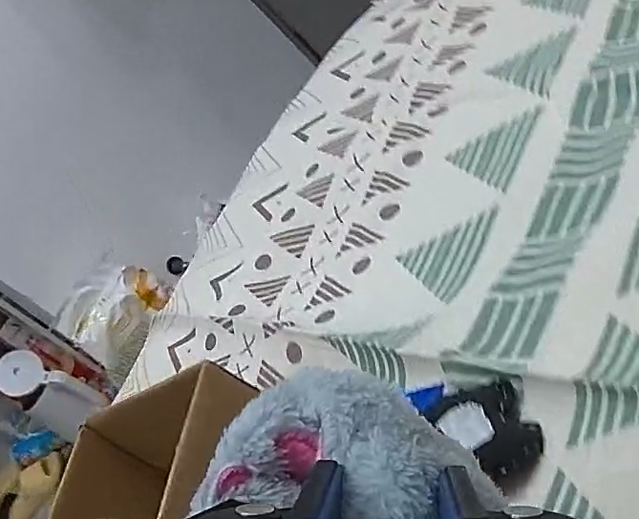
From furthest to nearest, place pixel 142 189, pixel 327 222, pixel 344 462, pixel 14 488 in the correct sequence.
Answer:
pixel 14 488, pixel 142 189, pixel 327 222, pixel 344 462

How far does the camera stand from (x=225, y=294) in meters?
0.607

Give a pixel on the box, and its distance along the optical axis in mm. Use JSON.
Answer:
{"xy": [153, 452], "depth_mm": 462}

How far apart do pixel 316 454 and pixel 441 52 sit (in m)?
0.506

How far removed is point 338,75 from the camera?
2.299 ft

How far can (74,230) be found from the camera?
4.938 ft

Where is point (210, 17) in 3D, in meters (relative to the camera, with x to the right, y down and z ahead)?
(-0.276, -0.597, 1.683)

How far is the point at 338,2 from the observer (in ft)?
5.262

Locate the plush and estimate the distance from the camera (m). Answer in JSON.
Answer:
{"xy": [363, 443], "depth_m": 0.140}

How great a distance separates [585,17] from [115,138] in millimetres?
1267

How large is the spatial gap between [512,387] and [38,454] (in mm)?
1666

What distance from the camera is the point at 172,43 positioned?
1.626 m

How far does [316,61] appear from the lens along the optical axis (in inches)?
72.60

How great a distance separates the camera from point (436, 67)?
1.893 ft

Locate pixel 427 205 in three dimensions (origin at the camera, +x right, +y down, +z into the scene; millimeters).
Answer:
(73, -37, 479)

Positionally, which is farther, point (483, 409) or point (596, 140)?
point (596, 140)

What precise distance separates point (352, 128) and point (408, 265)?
7.88 inches

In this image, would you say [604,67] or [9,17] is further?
[9,17]

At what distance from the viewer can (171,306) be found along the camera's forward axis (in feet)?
2.238
